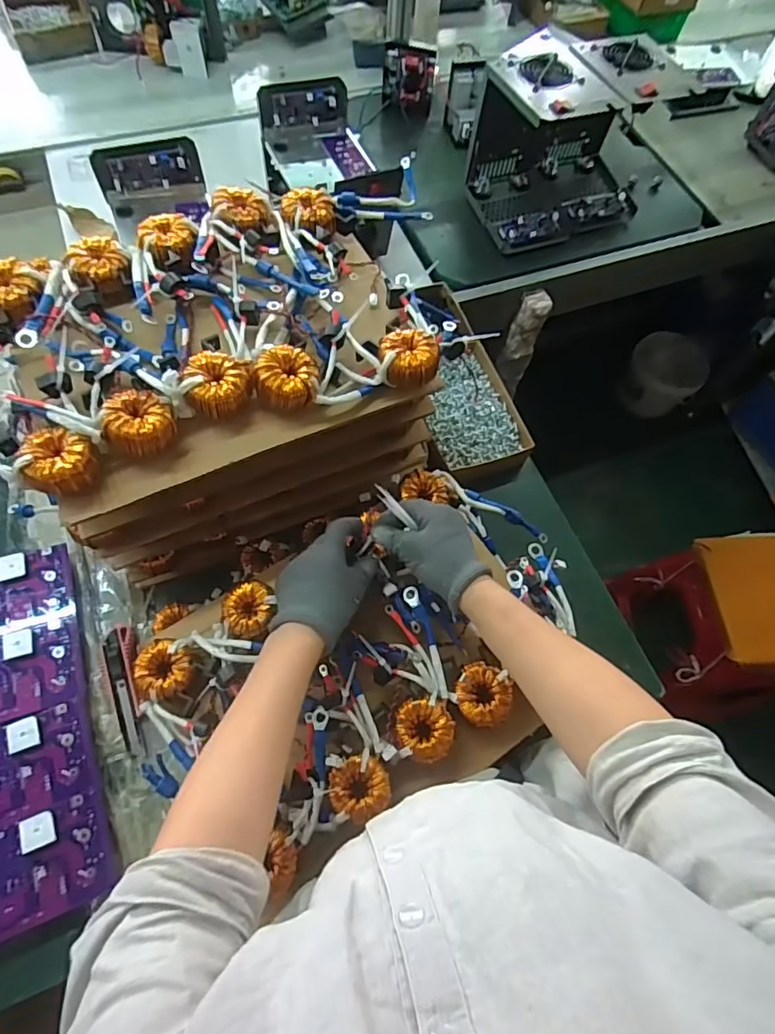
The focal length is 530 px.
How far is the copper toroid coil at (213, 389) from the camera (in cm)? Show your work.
Edge pixels: (182, 375), (251, 376)
Physical size ≈ 6.7 cm
Size in the image = √((251 − 182)² + (376 − 375)²) = 69 px
Depth = focal length × physical size / size in the image = 530 × 6.7 / 69 = 51.5 cm
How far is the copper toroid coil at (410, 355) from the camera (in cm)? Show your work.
Edge pixels: (378, 353), (441, 353)
Physical size ≈ 6.4 cm
Size in the image = 441 − 378 = 63 px
Depth = focal length × physical size / size in the image = 530 × 6.4 / 63 = 53.8 cm
